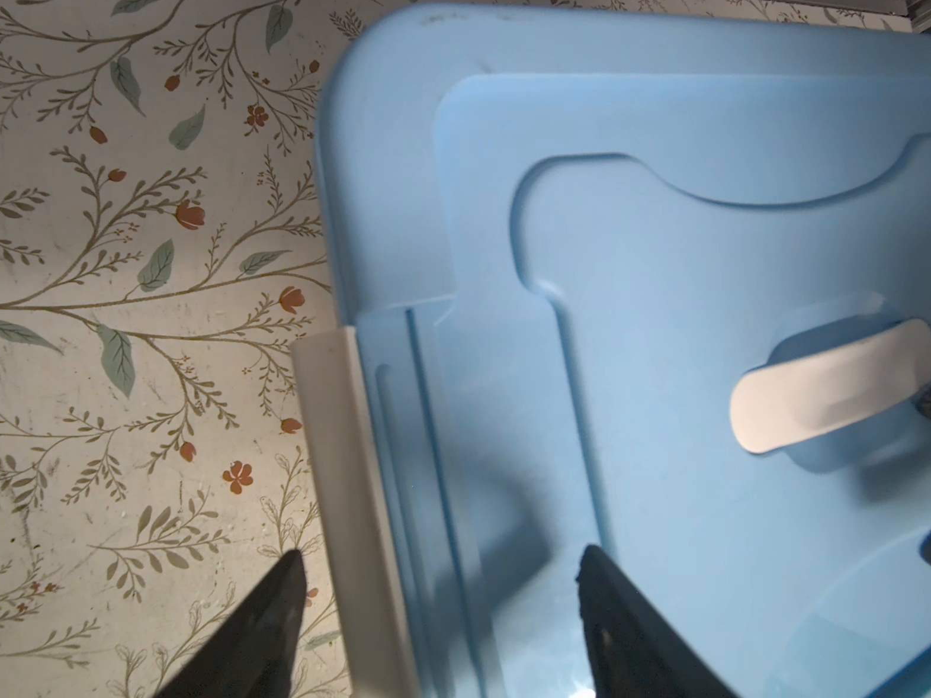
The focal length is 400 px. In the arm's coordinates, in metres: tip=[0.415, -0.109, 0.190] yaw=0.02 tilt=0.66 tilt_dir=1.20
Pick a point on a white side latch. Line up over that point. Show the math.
White side latch: pixel (341, 456)
Going straight down, the gripper lands at: (438, 573)
Offset right in the picture ≈ -0.023 m
Offset up in the picture ≈ 0.026 m
Picture right, in the arm's axes = (cos(yaw), sin(yaw)) = (cos(0.02), sin(0.02)) = (1.000, 0.020)
Picture up, in the arm's axes = (-sin(yaw), cos(yaw)) = (-0.020, 1.000)
Move = offset right × picture right + offset up × picture up = -0.023 × (1.000, 0.020) + 0.026 × (-0.020, 1.000) = (-0.024, 0.026) m
Target = tip + move = (0.415, -0.109) + (-0.024, 0.026) = (0.391, -0.083) m
Distance to move = √((-0.024)² + 0.026²) = 0.035 m
Lined up already (within 0.02 m)? 0.035 ≥ 0.02, so no
